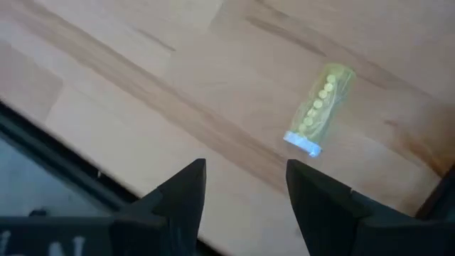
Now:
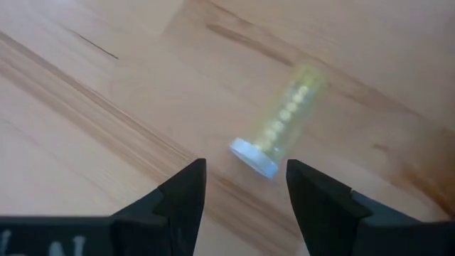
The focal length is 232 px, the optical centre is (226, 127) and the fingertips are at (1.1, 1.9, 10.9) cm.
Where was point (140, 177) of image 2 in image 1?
[201, 146]
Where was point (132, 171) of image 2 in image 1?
[196, 141]
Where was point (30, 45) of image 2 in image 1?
[104, 40]
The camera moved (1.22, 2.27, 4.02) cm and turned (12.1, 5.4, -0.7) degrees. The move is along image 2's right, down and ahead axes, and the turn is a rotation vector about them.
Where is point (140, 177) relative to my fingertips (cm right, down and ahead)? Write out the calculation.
Same point in image 1: (201, 146)
Lens distortion: small
Without the rotation = (201, 146) rotated by (-12.1, -5.4, 0.7) degrees = (176, 197)
Parallax in x = 176 - 140 = 36 px
Pixels from centre = 176 - 226 = -50 px
Depth = (focal length × move right - pixels from centre × move ahead) / parallax = (232 × 1.22 - (-50) × 4.02) / 36 = (283.04 - (-201)) / 36 = 484.04 / 36 = 13.4 cm
Right of the camera = (x - centre x) × depth / focal length = (140 - 226) × 13.4 / 232 = -5.0 cm
Down from the camera = (y - centre y) × depth / focal length = (177 - 127) × 13.4 / 232 = 2.9 cm
Offset = (right, down, depth) - fingertips = (-5.0, 2.9, 13.4) - (1.1, 1.9, 10.9) = (-6.1, 1.0, 2.5) cm
Between the fingers? no
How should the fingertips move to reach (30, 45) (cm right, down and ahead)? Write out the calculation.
Same point in image 1: (104, 40)
Lens distortion: small
Without the rotation = (104, 40) rotated by (-12.1, -5.4, 0.7) degrees = (83, 88)
Parallax in x = 83 - 30 = 53 px
Pixels from centre = 83 - 226 = -143 px
Depth = (focal length × move right - pixels from centre × move ahead) / parallax = (232 × 1.22 - (-143) × 4.02) / 53 = (283.04 - (-574.86)) / 53 = 857.9 / 53 = 16.2 cm
Right of the camera ≈ -13.9 cm
Down from the camera ≈ -5.8 cm
Offset = (right, down, depth) - fingertips = (-13.9, -5.8, 16.2) - (1.1, 1.9, 10.9) = (-15.0, -7.7, 5.3) cm
Between the fingers? no
